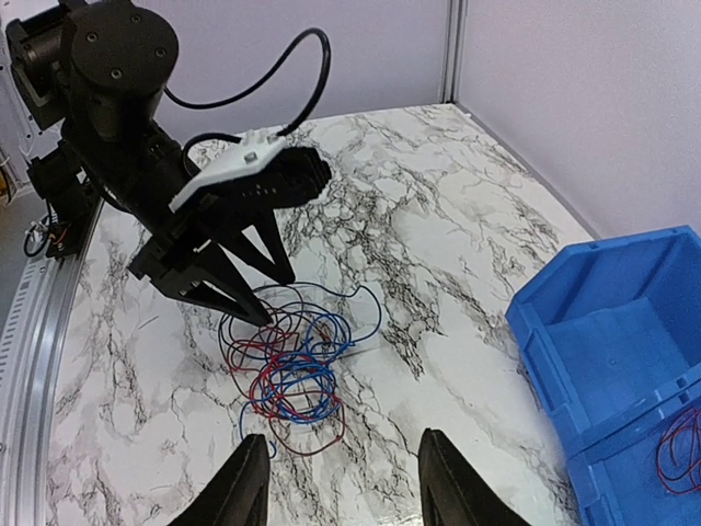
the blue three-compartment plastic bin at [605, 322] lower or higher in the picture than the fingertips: higher
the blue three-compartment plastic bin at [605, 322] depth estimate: 13.7 inches
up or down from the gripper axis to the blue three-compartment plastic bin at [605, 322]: down
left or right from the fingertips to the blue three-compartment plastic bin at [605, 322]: right
